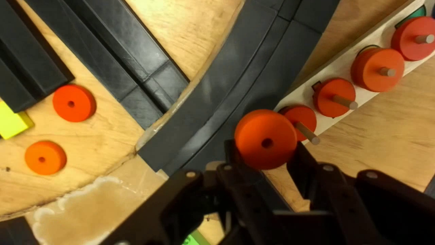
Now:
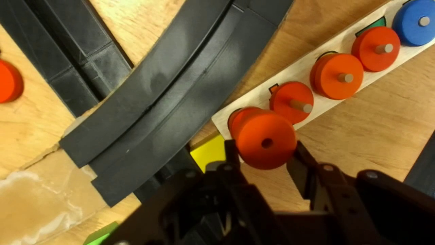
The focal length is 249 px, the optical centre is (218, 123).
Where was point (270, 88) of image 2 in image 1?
[312, 86]
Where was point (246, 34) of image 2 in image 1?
[293, 44]
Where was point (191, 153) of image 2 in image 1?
hidden
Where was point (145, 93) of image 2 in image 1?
[206, 105]
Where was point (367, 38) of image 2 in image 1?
[407, 30]
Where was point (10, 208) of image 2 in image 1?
[99, 207]
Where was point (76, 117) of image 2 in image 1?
[144, 128]
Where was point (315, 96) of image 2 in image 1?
[356, 89]
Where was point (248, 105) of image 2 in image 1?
[293, 103]
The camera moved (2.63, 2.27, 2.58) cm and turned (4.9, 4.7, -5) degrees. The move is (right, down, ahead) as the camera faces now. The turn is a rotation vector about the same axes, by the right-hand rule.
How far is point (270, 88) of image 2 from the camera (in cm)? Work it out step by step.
In image 1: (312, 86)
Lens distortion: small
Corrected for the turn = (312, 86) rotated by (-4.9, -4.7, 5) degrees = (291, 115)
Shift in y = 115 - 88 = 27 px
Pixels from centre = 115 - 123 = -8 px
Depth = (focal length * move down - pixels from centre * move ahead) / shift = (249 * 2.27 - (-8) * 2.58) / 27 = (565.23 - (-20.64)) / 27 = 585.87 / 27 = 21.7 cm
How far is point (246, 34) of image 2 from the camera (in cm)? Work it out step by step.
In image 1: (293, 44)
Lens distortion: small
Corrected for the turn = (293, 44) rotated by (-4.9, -4.7, 5) degrees = (275, 74)
Shift in y = 74 - 34 = 40 px
Pixels from centre = 74 - 123 = -49 px
Depth = (focal length * move down - pixels from centre * move ahead) / shift = (249 * 2.27 - (-49) * 2.58) / 40 = (565.23 - (-126.42)) / 40 = 691.65 / 40 = 17.3 cm
